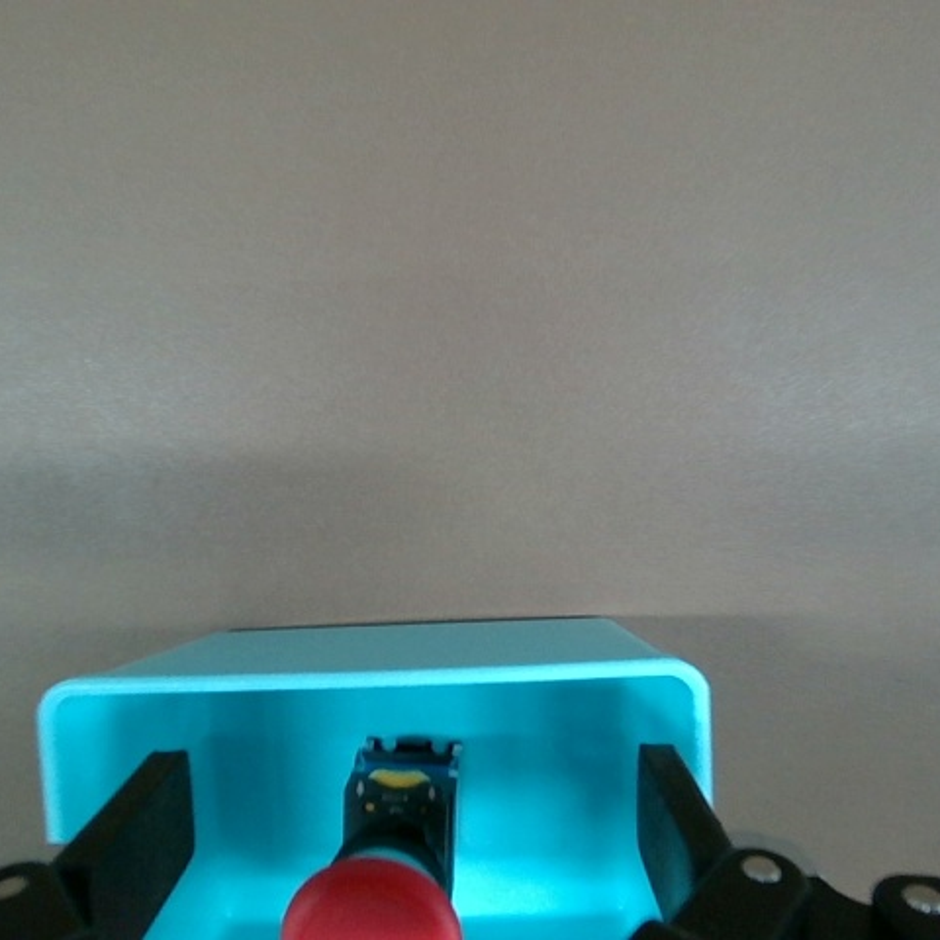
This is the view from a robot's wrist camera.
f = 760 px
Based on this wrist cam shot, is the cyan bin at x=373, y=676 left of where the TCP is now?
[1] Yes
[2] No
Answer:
1
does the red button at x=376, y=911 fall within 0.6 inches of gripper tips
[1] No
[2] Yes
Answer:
1
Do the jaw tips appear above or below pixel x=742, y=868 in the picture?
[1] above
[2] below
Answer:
1
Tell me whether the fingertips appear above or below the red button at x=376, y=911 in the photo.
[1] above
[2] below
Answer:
1
